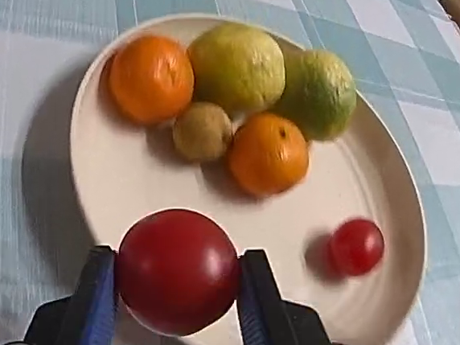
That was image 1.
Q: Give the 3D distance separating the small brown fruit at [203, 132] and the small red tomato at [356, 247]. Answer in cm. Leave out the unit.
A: 10.2
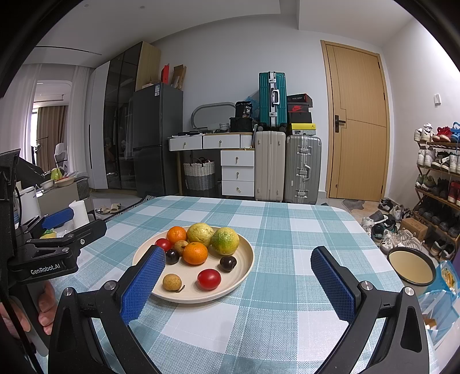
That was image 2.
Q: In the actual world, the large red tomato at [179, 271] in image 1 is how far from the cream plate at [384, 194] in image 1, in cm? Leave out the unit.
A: 23.0
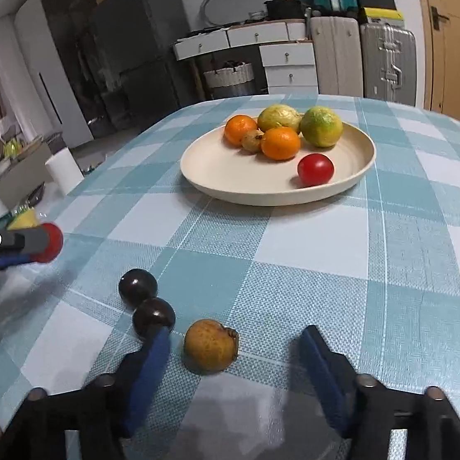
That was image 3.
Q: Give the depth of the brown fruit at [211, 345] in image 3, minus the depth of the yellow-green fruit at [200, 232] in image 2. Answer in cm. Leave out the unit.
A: -19.2
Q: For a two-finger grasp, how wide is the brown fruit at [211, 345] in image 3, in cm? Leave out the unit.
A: 2.8
